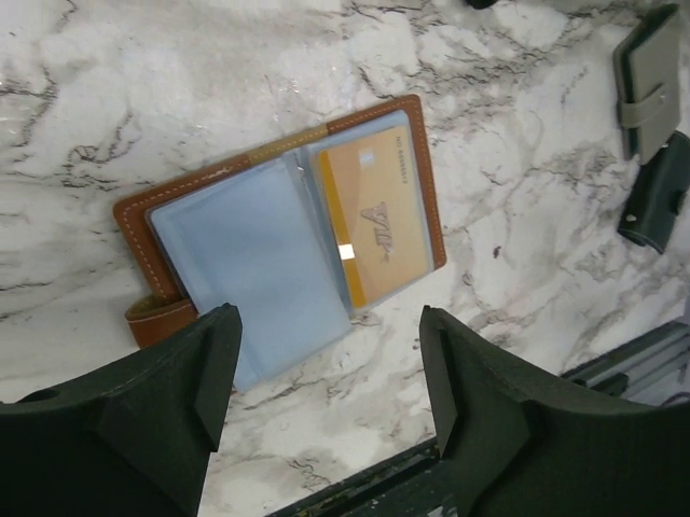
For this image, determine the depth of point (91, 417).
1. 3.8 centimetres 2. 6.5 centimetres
2. 6.5 centimetres

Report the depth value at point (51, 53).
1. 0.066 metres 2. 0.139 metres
2. 0.139 metres

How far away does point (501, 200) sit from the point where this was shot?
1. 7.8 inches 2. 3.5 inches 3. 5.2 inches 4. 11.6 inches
4. 11.6 inches

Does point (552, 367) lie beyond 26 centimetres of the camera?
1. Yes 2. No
1. Yes

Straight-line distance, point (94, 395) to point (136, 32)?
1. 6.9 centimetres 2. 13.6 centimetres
2. 13.6 centimetres

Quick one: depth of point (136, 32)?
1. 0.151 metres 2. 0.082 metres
1. 0.151 metres

